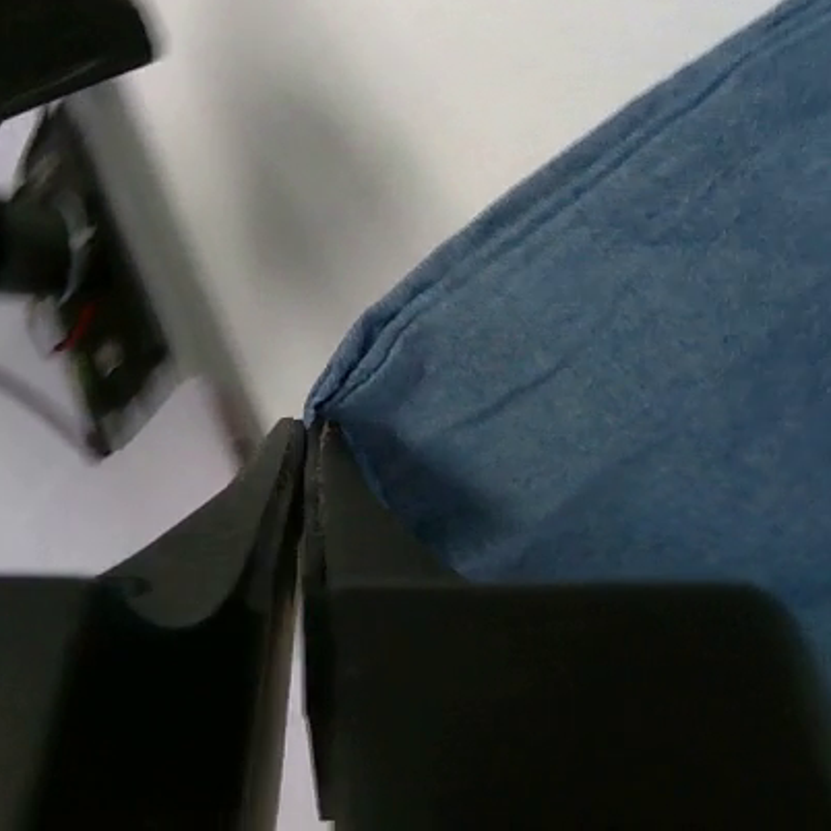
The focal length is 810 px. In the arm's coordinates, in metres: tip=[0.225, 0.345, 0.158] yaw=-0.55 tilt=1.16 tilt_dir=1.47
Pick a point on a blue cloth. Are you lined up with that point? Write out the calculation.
Blue cloth: pixel (708, 356)
Where the gripper would land if it went straight down: (396, 436)
Error right in the image ≈ 0.041 m
Error up in the image ≈ 0.018 m
Image right, in the arm's axes = (cos(yaw), sin(yaw)) = (cos(-0.55), sin(-0.55)) = (0.853, -0.523)
Image up, in the arm's axes = (-sin(yaw), cos(yaw)) = (0.523, 0.853)
Move = error right × image right + error up × image up = 0.041 × (0.853, -0.523) + 0.018 × (0.523, 0.853) = (0.044, -0.006) m
Target = tip + move = (0.225, 0.345) + (0.044, -0.006) = (0.269, 0.339) m
Length of the move = √(0.044² + (-0.006)²) = 0.044 m
Lined up (within 0.02 m)? 0.044 ≥ 0.02, so no
